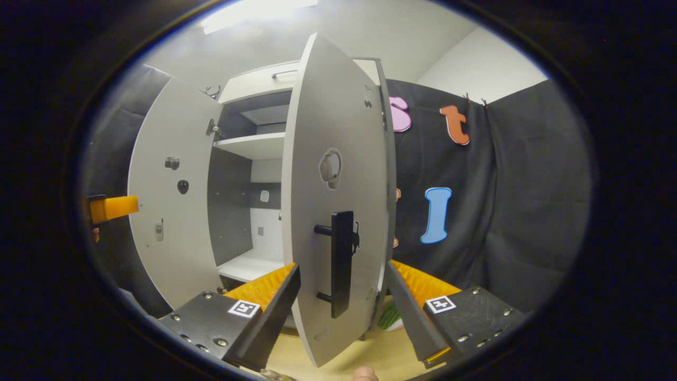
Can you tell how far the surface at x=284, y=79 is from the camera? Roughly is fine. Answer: 375mm.
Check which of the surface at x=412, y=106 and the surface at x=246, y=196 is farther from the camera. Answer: The surface at x=412, y=106.
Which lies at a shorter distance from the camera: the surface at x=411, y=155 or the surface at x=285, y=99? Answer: The surface at x=285, y=99.
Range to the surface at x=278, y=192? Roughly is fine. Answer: 653mm.
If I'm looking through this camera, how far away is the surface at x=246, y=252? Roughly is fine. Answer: 606mm.
